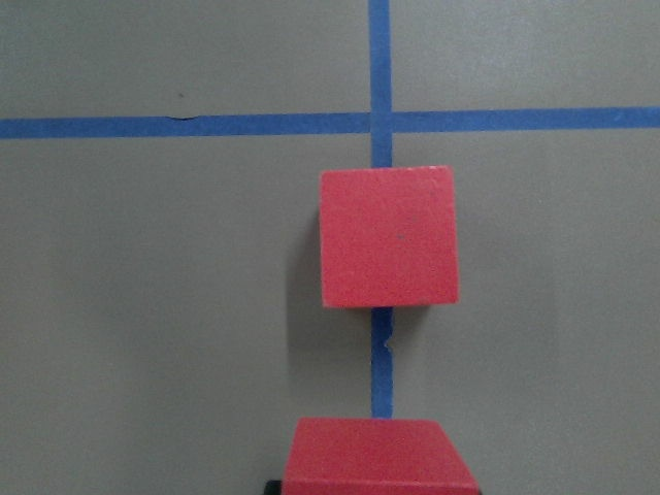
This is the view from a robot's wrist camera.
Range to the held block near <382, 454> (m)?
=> Approx. 0.143 m.
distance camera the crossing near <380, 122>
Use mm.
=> Approx. 227 mm.
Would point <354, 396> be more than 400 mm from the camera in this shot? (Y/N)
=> N.
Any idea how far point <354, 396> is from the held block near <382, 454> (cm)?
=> Approx. 7.8 cm.
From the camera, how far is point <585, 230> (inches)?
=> Approx. 8.7 in.
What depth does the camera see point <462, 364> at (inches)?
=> Approx. 8.6 in.
